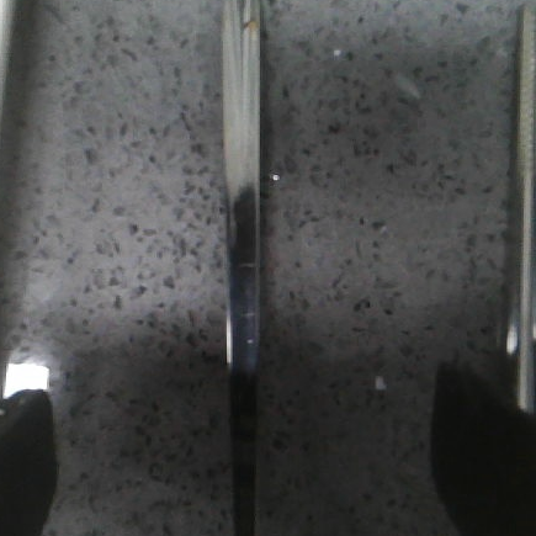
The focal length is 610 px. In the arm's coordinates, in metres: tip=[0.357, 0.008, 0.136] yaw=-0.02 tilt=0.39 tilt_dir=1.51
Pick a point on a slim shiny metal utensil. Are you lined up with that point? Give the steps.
Slim shiny metal utensil: pixel (242, 6)
Going straight down, the gripper lands at: (250, 409)
Error right in the image: about 0.001 m
Error up in the image: about 0.091 m
Image right, in the arm's axes = (cos(yaw), sin(yaw)) = (cos(-0.02), sin(-0.02)) = (1.000, -0.020)
Image up, in the arm's axes = (-sin(yaw), cos(yaw)) = (0.020, 1.000)
Move = error right * image right + error up * image up = 0.001 * (1.000, -0.020) + 0.091 * (0.020, 1.000) = (0.003, 0.091) m
New position = tip + move = (0.357, 0.008) + (0.003, 0.091) = (0.360, 0.099) m
Distance to move = sqrt(0.003^2 + 0.091^2) = 0.091 m
Lined up (within 0.02 m)? 0.091 >= 0.02, so no
